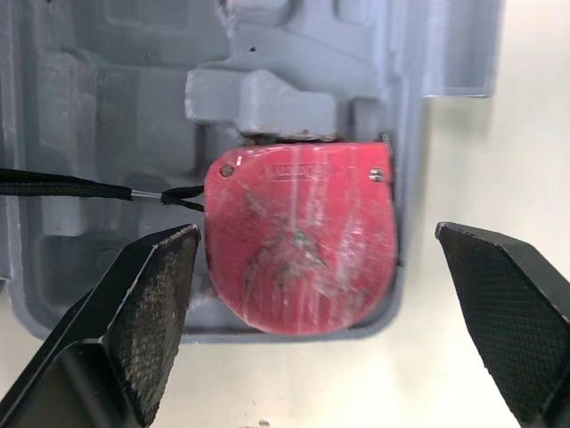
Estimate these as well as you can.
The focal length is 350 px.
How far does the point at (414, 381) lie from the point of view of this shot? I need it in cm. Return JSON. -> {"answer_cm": 12.9}
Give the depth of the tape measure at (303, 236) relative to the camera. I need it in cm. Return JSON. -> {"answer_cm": 9.9}
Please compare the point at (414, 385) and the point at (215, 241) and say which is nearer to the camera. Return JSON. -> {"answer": "point at (215, 241)"}
